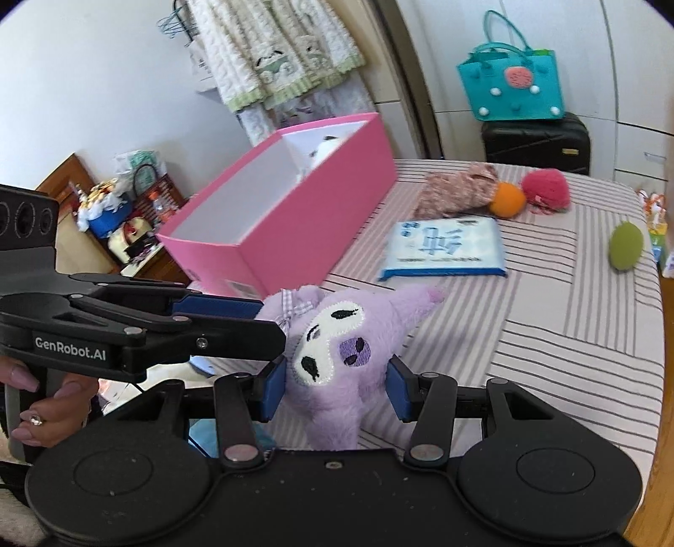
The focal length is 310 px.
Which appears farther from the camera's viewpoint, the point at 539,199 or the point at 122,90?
the point at 122,90

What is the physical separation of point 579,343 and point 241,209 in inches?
19.01

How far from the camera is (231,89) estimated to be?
0.823 metres

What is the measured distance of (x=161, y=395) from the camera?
0.080 m

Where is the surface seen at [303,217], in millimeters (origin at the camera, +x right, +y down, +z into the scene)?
(-30, -75, 310)

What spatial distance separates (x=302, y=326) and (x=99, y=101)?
1550mm

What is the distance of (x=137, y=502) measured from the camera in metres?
0.036

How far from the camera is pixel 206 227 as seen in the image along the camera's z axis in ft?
1.429

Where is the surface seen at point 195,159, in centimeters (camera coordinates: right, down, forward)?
(-69.7, -67.3, 138.4)

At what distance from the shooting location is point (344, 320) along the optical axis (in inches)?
5.94

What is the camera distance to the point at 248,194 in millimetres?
485

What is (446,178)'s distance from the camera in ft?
1.095

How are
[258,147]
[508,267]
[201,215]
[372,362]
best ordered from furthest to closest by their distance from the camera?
[258,147] > [201,215] > [508,267] > [372,362]

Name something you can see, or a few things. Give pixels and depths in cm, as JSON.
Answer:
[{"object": "purple plush", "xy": [332, 361], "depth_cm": 13.7}, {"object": "pink box", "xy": [294, 222], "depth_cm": 30.2}]

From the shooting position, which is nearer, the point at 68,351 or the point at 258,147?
the point at 68,351

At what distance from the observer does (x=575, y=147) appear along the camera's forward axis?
24.59 inches

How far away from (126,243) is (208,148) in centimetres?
67.6

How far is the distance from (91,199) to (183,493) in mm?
1341
